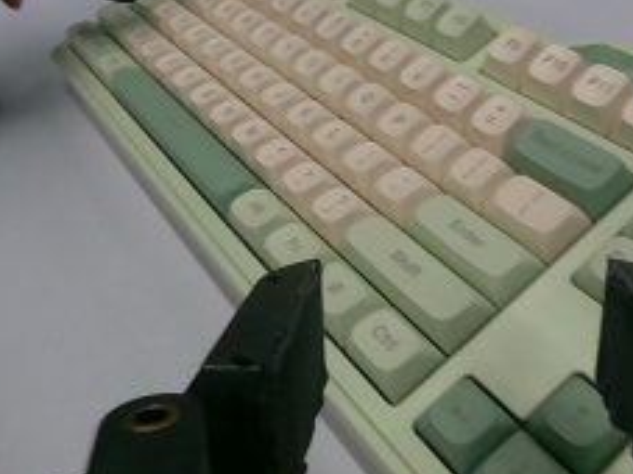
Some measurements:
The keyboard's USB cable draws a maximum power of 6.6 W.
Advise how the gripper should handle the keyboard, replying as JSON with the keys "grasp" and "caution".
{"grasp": "Hold it by the outer edges of the case and keep it level.", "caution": "Avoid pressing on or pulling at the keycaps."}
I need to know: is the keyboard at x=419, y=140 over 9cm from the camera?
yes
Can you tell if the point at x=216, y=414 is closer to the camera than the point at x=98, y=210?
yes
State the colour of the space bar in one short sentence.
The space bar is green.
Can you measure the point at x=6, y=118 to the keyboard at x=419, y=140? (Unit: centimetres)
around 25.8cm
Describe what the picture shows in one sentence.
A keyboard with cream and green keycaps lies on a pale surface, with dark gripper fingers in the foreground.
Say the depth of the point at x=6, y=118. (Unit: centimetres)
around 35.9cm
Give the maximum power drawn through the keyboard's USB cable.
6.6 W
